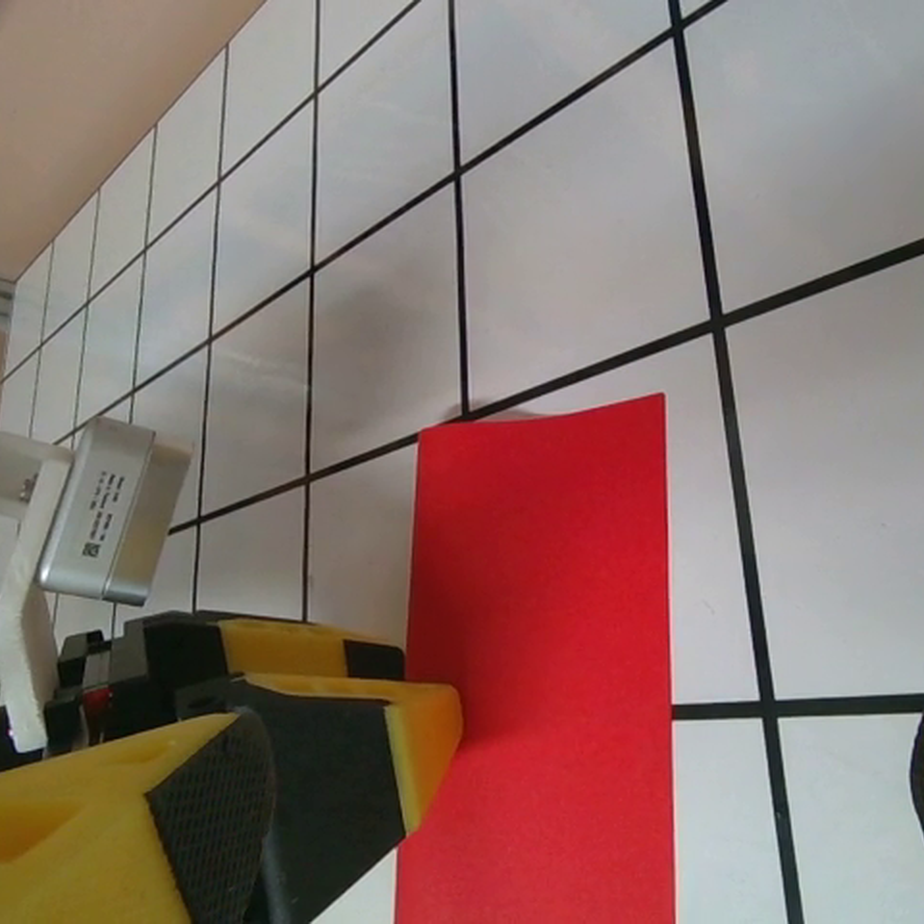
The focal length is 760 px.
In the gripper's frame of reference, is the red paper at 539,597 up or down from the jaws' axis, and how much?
Down by 65 mm

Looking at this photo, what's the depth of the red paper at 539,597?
~231 mm

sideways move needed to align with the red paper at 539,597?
Left by 13 mm

